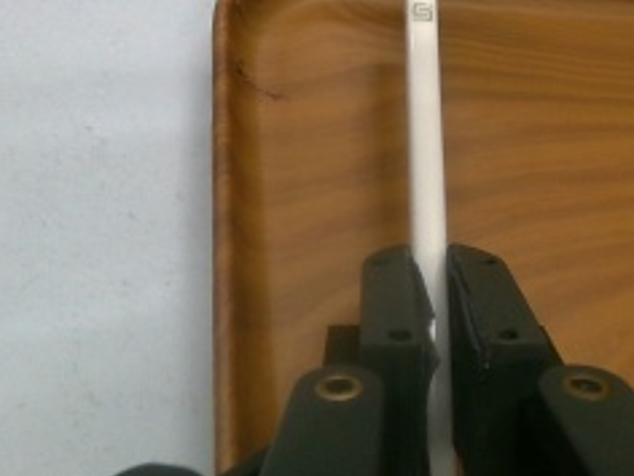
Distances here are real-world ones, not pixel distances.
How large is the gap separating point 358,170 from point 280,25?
4.6 cm

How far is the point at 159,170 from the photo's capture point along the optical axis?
0.13 metres

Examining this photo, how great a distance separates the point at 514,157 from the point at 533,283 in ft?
0.11

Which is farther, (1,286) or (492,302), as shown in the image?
(1,286)

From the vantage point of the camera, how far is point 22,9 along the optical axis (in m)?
0.15

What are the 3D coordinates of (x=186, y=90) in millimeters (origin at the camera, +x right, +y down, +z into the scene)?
(-30, -34, 141)

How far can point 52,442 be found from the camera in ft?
0.33

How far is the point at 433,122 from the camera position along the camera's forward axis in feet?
0.34

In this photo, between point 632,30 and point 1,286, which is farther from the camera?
point 632,30

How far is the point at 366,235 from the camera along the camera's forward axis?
0.404 feet

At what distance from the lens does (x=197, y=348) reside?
0.366 ft

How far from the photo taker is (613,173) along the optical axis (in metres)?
0.14

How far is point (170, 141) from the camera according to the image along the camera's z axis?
0.438 feet

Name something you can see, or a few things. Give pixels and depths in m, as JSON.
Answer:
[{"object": "long white chopstick", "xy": [423, 138], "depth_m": 0.103}]

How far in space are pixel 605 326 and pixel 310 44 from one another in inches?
3.79

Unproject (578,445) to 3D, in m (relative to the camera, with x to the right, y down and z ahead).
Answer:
(0.027, 0.021, 0.056)

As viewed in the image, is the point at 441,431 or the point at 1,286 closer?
the point at 441,431

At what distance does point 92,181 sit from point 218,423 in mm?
61
